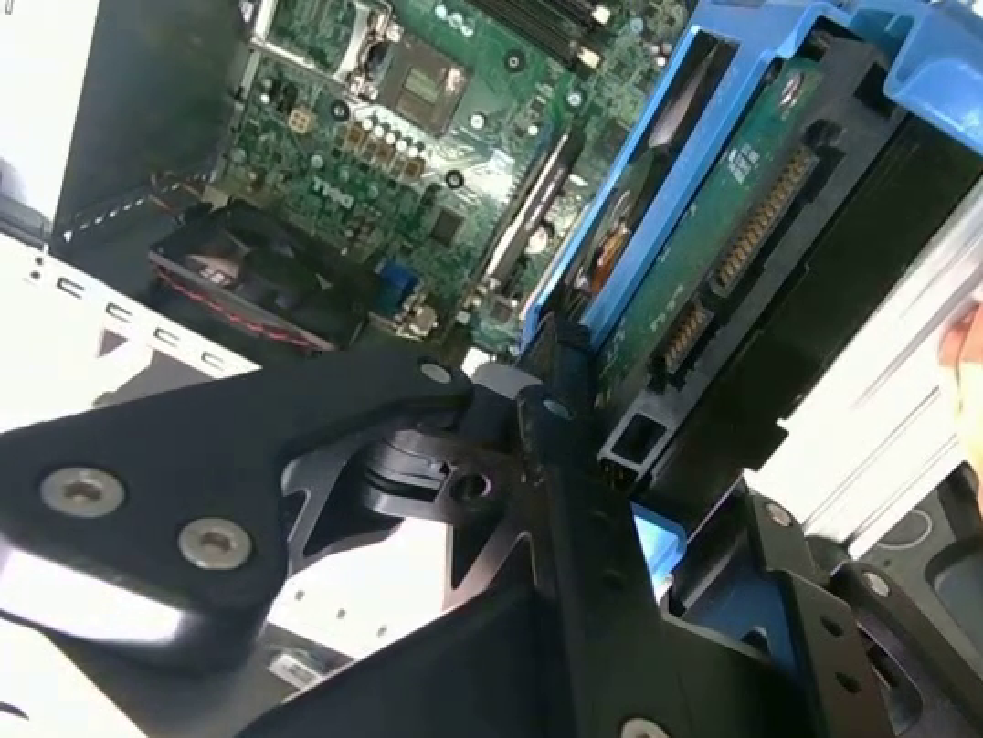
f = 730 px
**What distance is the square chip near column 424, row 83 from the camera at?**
405 millimetres

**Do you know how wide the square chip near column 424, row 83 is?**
42 millimetres

